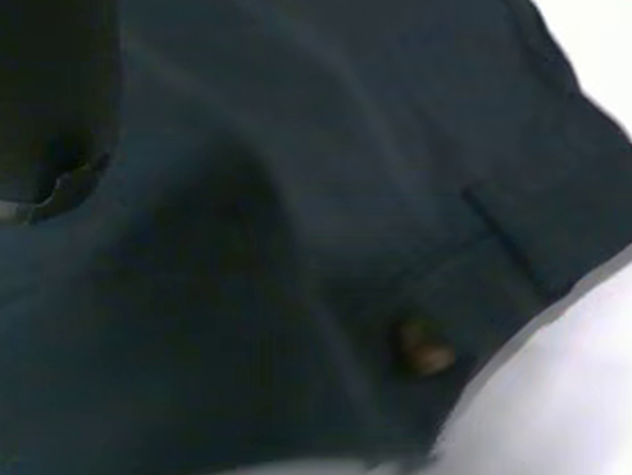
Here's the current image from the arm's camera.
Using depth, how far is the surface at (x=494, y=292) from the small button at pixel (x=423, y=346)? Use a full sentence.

The real-world distance between the surface at (x=494, y=292) and the small button at pixel (x=423, y=346) is approximately 1.7 in.

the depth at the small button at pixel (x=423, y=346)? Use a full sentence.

The depth of the small button at pixel (x=423, y=346) is 12.3 in.

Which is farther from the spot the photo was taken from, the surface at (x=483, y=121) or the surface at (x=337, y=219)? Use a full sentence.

Of the surface at (x=483, y=121) and the surface at (x=337, y=219), the more distant from the viewpoint is the surface at (x=483, y=121).

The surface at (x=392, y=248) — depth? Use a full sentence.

The z-distance from the camera to the surface at (x=392, y=248) is 13.3 in.

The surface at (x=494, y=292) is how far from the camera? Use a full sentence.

Along the camera's viewing axis, the surface at (x=494, y=292) is 13.3 in out.

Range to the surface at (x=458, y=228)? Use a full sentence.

From the lens, the surface at (x=458, y=228) is about 13.9 in away.

